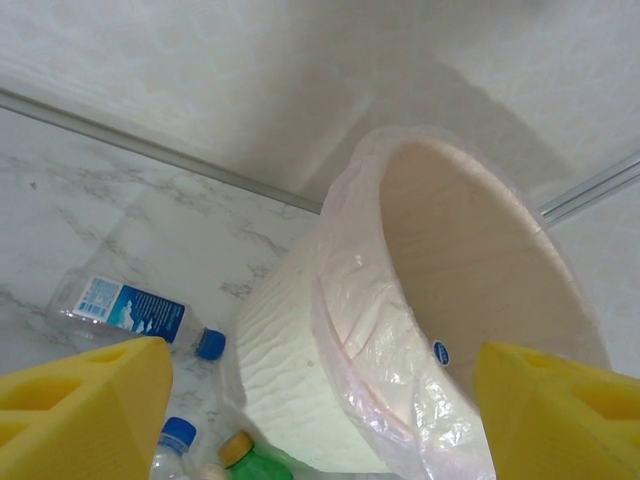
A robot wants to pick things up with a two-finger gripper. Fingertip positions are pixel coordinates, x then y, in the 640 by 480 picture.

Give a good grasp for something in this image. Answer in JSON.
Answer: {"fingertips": [[107, 356], [151, 290]]}

